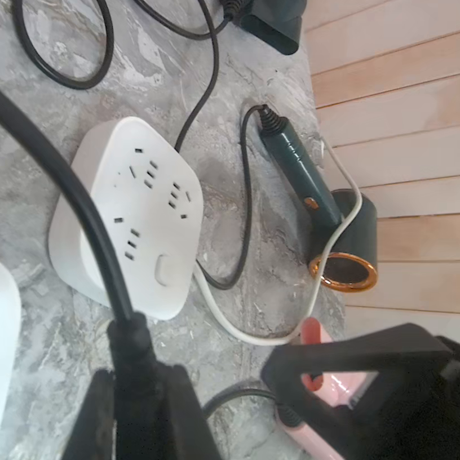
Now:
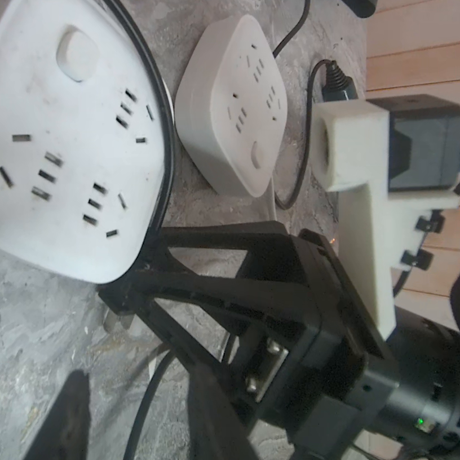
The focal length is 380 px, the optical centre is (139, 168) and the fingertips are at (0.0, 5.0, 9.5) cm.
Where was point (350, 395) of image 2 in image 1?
out of view
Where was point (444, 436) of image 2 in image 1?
out of view
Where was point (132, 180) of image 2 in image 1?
out of view
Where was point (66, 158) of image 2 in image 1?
out of view
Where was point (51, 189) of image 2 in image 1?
out of view
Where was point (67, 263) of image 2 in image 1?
out of view
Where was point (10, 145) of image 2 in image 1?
out of view
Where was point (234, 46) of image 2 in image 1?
[108, 165]
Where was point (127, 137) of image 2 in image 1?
out of view
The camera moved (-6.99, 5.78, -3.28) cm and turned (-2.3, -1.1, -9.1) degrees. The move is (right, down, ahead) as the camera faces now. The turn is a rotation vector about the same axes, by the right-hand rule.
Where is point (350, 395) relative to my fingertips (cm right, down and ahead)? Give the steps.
In image 1: out of view, so can't triangulate
Estimated depth ≈ 13.6 cm
Right of the camera ≈ 7.6 cm
Down from the camera ≈ 7.6 cm
From the fingertips = (right, down, depth) - fingertips = (7.6, 7.6, 13.6) - (0.0, 5.0, 9.5) = (7.6, 2.6, 4.1) cm
Between the fingers? no
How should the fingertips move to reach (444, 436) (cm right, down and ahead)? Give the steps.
In image 1: out of view, so can't triangulate
Estimated depth ≈ 15.6 cm
Right of the camera ≈ 12.6 cm
Down from the camera ≈ 10.3 cm
From the fingertips = (right, down, depth) - fingertips = (12.6, 10.3, 15.6) - (0.0, 5.0, 9.5) = (12.6, 5.3, 6.1) cm
Between the fingers? no
